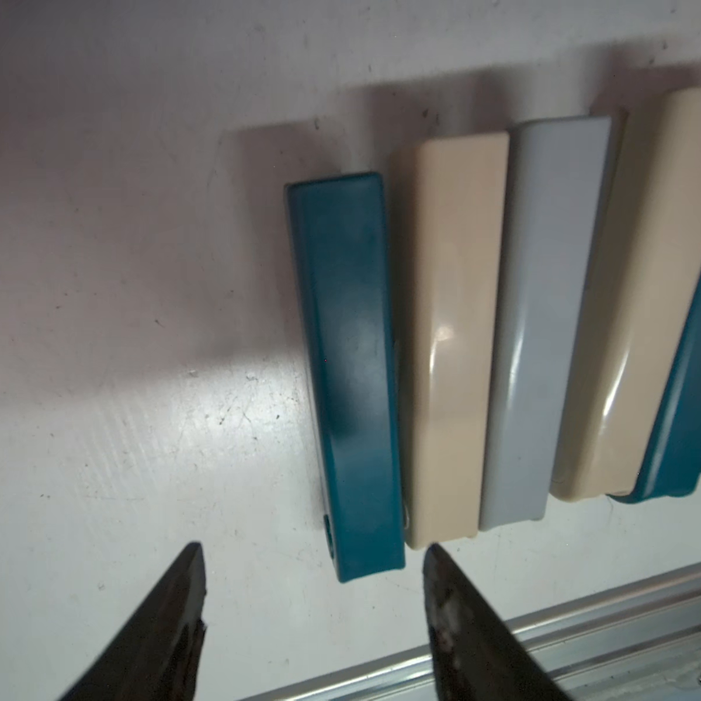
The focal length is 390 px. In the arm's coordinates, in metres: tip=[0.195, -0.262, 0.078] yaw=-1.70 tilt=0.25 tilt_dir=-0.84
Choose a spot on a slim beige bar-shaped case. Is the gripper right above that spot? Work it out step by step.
Slim beige bar-shaped case: pixel (683, 135)
Where the gripper would land: (280, 429)
Error right in the image ≈ 0.118 m
Error up in the image ≈ 0.098 m
Image right, in the arm's axes = (cos(yaw), sin(yaw)) = (cos(-1.70), sin(-1.70)) = (-0.129, -0.992)
Image up, in the arm's axes = (-sin(yaw), cos(yaw)) = (0.992, -0.129)
Move = error right * image right + error up * image up = 0.118 * (-0.129, -0.992) + 0.098 * (0.992, -0.129) = (0.082, -0.130) m
Target = tip + move = (0.195, -0.262) + (0.082, -0.130) = (0.277, -0.392) m
Distance to move = sqrt(0.082^2 + (-0.130)^2) = 0.154 m
Lined up (within 0.02 m)? 0.154 >= 0.02, so no
